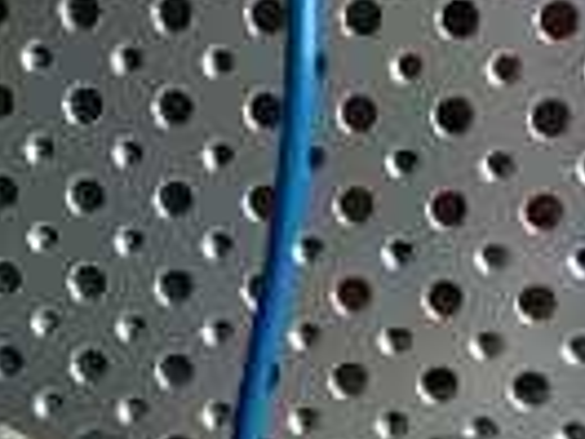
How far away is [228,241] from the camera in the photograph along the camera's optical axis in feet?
0.986

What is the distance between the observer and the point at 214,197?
0.964 ft

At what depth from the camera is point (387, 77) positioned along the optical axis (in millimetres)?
285

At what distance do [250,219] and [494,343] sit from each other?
0.061m

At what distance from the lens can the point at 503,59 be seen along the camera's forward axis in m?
0.287

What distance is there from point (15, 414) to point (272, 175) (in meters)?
0.084

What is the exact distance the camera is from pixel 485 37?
11.09 inches

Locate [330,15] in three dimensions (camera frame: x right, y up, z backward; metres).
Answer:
(0.008, 0.042, -0.284)

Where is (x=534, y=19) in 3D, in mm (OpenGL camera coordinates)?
(50, 41, -280)

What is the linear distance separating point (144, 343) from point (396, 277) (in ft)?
0.196

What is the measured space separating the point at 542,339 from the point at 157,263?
8.7 centimetres

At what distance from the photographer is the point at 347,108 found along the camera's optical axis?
29.5 centimetres

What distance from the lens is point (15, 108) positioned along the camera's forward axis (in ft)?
0.967

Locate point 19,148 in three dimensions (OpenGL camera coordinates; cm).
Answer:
(-6.0, 1.6, -29.7)

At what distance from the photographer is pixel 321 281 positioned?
0.295m

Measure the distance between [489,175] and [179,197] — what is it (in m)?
0.069

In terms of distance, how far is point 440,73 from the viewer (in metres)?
0.284
